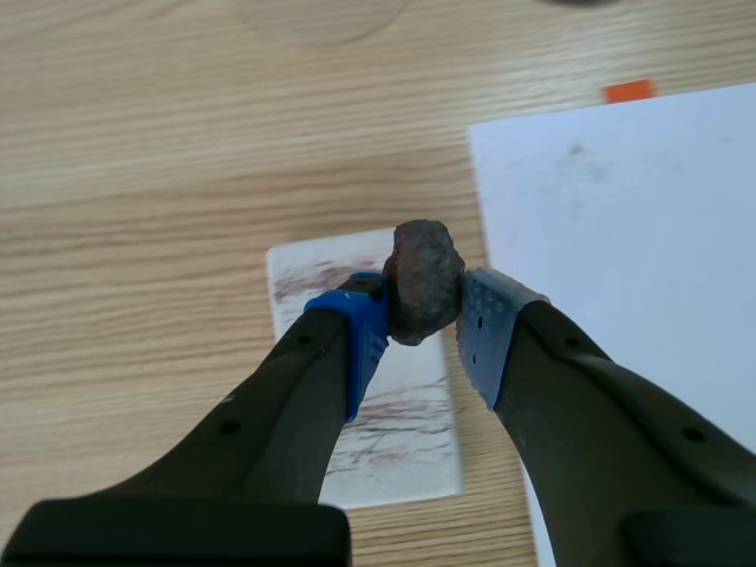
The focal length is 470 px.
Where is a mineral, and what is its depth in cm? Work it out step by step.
Location: (422, 278)
Edge pixels: (424, 220), (424, 340)
Apparent span = 340 - 220 = 120 px
Real span ≈ 3.5 cm
Distance = focal length * real span / apparent span = 470 * 3.5 / 120 = 13.7 cm
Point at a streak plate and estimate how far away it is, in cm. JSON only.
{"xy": [408, 408], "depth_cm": 16.5}
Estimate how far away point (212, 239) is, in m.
0.19
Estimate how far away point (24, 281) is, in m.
0.19
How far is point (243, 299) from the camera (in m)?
0.18
